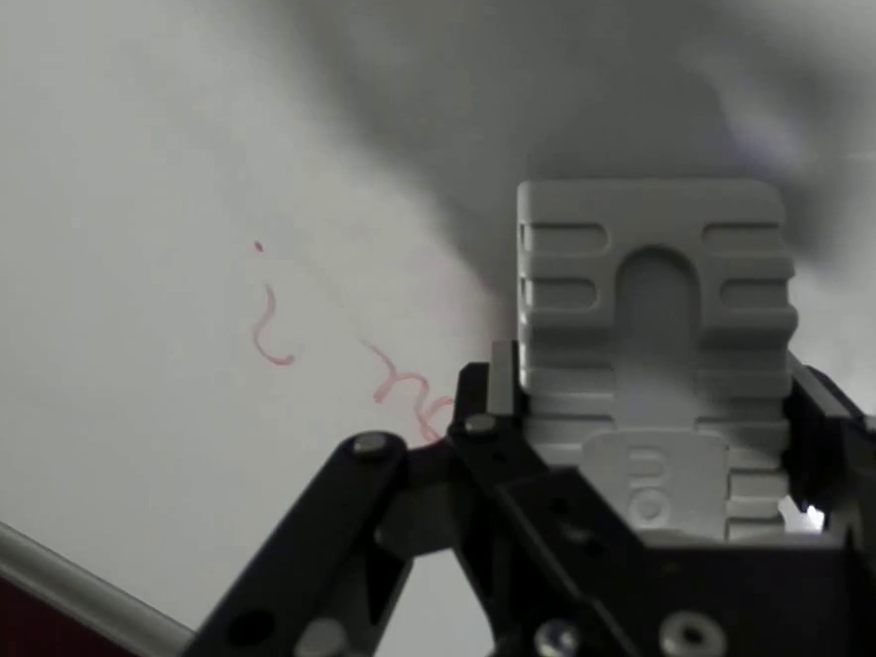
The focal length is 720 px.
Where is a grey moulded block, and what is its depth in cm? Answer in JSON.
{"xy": [659, 318], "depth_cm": 14.8}
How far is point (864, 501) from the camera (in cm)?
9.8
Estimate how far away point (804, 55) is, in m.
0.16
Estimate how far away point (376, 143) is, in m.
0.19
